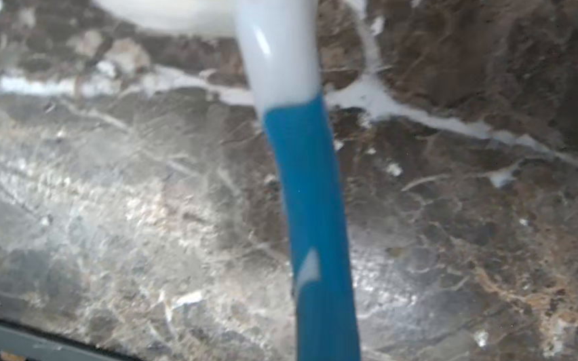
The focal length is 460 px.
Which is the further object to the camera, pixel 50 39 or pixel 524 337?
pixel 524 337

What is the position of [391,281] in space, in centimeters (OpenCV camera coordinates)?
(3.9, 3.4, 17.3)

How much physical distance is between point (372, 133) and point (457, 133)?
31mm

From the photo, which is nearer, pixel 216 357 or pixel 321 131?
pixel 321 131

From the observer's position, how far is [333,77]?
0.16 m

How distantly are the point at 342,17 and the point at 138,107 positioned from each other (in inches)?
2.96

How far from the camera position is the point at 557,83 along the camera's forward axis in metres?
0.16

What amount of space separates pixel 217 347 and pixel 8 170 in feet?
0.30

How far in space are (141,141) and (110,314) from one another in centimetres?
5.9

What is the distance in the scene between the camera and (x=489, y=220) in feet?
0.55

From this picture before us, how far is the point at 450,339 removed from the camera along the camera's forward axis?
179 millimetres

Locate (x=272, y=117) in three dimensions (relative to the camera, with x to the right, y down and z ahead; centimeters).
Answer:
(-0.2, -1.0, 7.5)

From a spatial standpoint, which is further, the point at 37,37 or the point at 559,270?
the point at 559,270

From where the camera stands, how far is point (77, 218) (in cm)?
16.6

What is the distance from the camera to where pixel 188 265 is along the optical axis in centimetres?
17.1

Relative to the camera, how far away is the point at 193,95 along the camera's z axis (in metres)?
0.16

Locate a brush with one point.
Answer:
(308,157)

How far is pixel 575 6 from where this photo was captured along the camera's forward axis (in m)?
0.15
